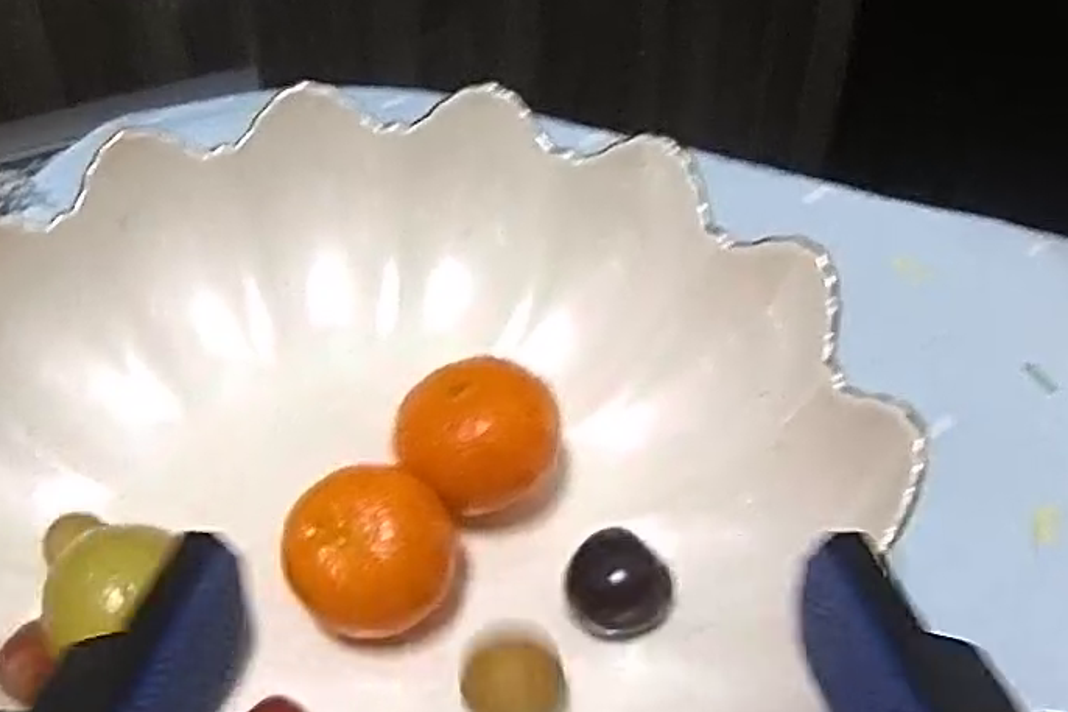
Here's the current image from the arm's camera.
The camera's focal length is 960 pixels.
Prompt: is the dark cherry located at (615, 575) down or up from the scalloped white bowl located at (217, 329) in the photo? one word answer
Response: Down

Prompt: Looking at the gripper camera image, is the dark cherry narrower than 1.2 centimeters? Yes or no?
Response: No

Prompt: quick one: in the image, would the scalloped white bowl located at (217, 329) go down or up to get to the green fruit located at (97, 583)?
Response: Down

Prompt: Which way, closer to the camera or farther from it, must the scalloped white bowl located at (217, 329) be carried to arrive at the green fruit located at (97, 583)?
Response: Closer

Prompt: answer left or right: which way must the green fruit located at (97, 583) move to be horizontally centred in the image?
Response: Right

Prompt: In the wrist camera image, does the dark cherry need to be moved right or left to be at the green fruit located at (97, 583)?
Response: Left

